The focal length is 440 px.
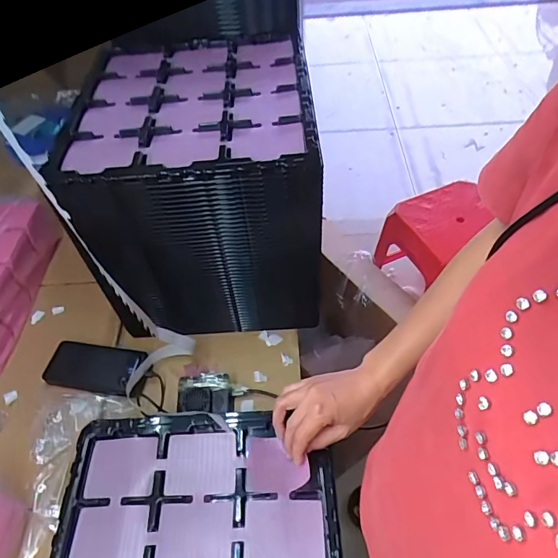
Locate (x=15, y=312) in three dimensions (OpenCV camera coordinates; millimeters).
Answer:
(-466, 59, 772)

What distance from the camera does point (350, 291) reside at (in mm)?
1120

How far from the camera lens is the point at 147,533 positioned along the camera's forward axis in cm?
51.7

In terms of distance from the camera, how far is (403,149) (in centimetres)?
224.7

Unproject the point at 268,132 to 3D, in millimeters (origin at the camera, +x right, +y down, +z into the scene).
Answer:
(-14, -196, 583)

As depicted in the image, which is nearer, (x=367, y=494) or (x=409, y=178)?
(x=367, y=494)

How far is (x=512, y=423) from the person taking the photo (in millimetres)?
229

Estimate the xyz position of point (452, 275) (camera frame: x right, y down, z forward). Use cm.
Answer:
(19.8, -0.5, 49.7)

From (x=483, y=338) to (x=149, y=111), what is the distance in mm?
555

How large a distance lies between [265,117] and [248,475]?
47.6 cm

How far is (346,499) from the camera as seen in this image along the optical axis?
118.4 centimetres

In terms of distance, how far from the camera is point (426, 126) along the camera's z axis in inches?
87.94

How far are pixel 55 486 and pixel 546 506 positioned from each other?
60.4 cm

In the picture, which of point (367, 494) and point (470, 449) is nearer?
point (470, 449)

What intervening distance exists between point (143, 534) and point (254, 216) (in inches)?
16.19

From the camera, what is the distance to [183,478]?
55.0cm

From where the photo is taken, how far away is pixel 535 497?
0.208m

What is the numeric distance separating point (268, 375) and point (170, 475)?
215 millimetres

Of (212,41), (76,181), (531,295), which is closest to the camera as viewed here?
(531,295)

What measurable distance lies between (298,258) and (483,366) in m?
0.439

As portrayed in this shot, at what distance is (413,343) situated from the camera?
1.674 feet

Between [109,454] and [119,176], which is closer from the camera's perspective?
[119,176]

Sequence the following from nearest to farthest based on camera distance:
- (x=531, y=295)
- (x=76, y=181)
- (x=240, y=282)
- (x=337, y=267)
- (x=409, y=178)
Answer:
(x=531, y=295)
(x=76, y=181)
(x=240, y=282)
(x=337, y=267)
(x=409, y=178)
